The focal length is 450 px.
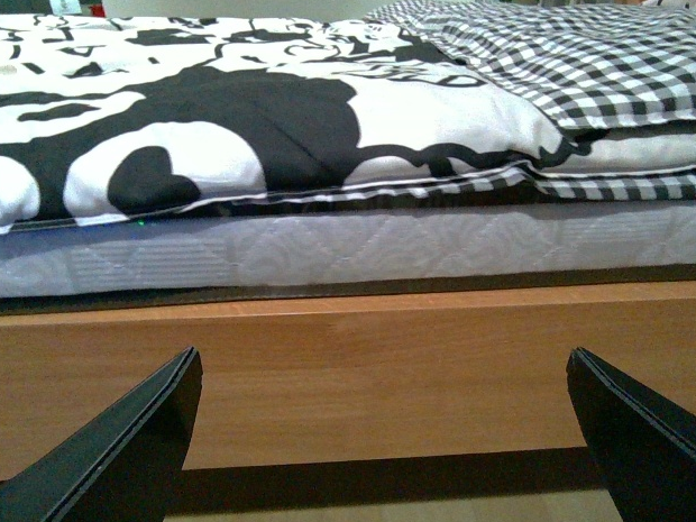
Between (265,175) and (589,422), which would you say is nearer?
(589,422)

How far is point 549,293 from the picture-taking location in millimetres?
324

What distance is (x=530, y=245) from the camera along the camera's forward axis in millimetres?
320

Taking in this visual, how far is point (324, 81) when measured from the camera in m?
0.335

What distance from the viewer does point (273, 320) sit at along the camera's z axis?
29.6 cm

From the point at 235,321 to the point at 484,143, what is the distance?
0.198 meters

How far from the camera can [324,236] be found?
0.970 ft

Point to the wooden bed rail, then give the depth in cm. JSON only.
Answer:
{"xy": [368, 371], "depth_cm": 32.9}

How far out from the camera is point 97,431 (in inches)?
2.80

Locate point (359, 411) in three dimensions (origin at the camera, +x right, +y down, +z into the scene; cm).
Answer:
(0.9, 11.8, 34.8)

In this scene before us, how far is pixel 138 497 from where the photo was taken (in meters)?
0.073

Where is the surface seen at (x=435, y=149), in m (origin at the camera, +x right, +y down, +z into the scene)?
(0.054, -0.069, 0.280)

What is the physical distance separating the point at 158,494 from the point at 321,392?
0.261m

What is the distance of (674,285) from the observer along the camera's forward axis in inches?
13.13

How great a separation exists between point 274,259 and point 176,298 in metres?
0.071

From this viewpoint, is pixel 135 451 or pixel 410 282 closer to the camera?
pixel 135 451

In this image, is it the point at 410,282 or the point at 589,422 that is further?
the point at 410,282

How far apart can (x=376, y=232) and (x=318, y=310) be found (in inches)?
2.56
